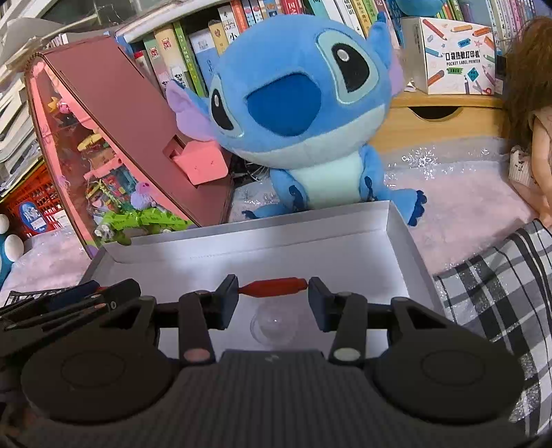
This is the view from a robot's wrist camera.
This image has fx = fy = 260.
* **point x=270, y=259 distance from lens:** 0.212 metres
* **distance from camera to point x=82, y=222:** 0.229 metres
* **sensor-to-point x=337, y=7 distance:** 0.227 metres
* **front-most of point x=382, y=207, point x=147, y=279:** point x=382, y=207
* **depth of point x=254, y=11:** 0.216 metres
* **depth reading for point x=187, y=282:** 0.212 metres
